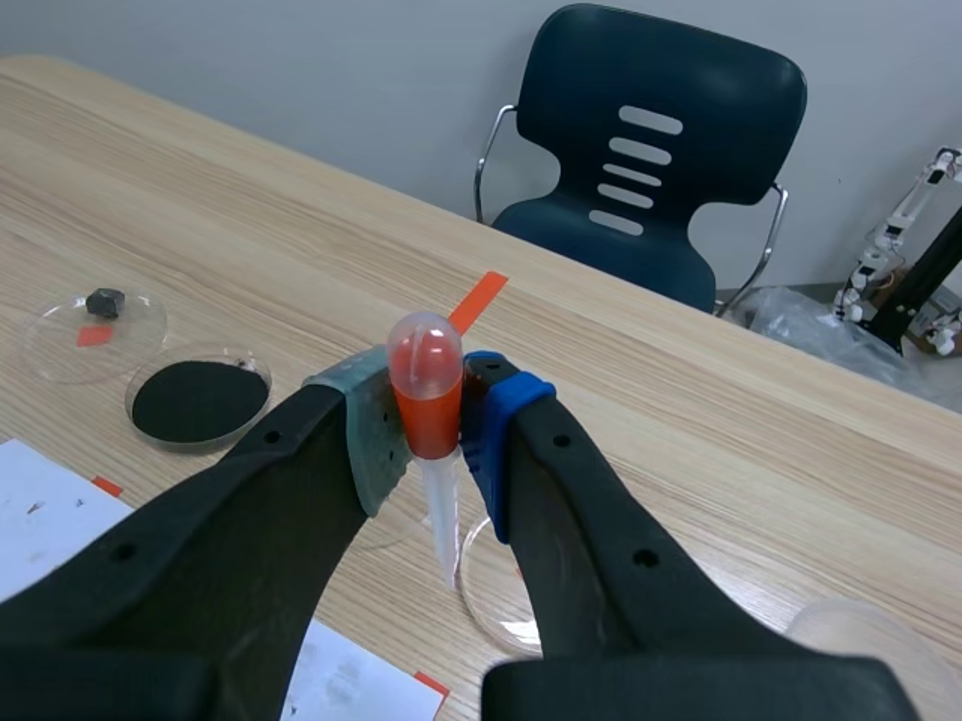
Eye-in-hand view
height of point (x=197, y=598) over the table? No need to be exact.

26cm

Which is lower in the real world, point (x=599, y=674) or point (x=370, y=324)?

Point (x=370, y=324)

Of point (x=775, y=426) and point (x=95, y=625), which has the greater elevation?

Point (x=95, y=625)

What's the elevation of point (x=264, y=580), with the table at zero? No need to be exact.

25cm

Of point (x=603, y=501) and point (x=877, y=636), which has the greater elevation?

Point (x=603, y=501)

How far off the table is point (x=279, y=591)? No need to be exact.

24cm

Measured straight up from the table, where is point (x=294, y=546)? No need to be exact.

24cm

